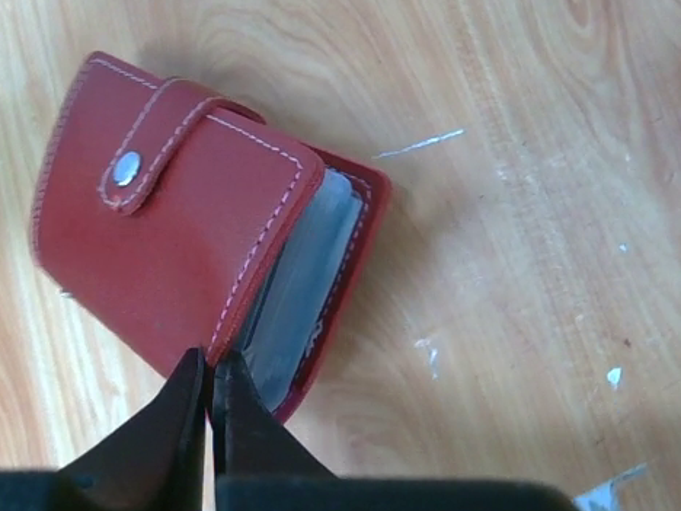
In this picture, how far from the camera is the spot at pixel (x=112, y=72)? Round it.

0.17 m

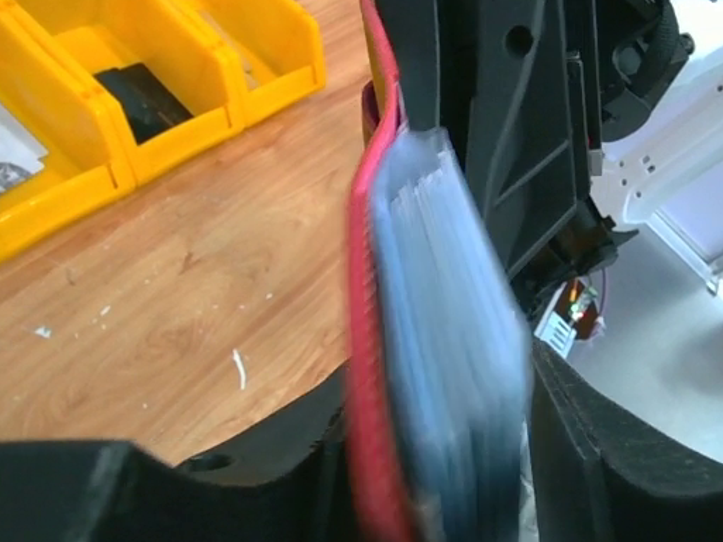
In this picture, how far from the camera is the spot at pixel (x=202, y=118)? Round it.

0.55 m

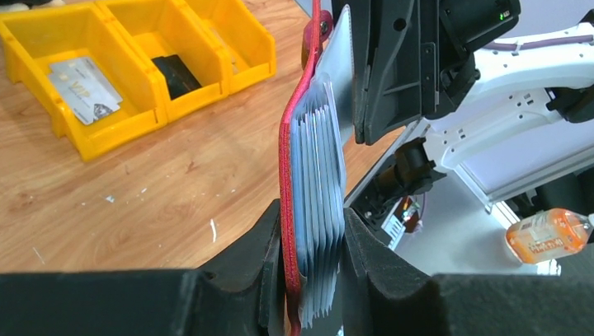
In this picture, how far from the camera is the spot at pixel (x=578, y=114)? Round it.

0.44 m

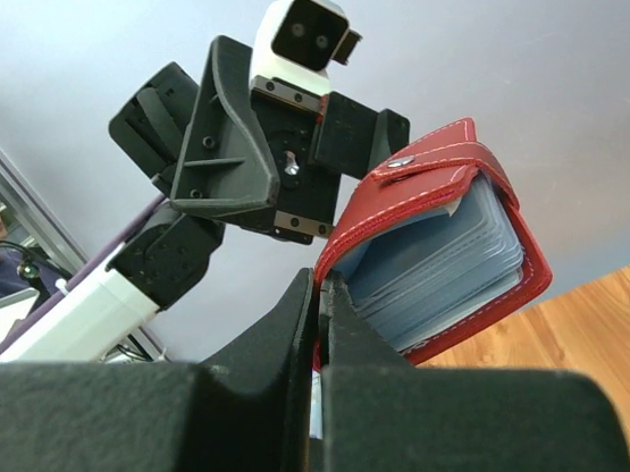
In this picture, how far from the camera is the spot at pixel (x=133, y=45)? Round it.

0.62 m

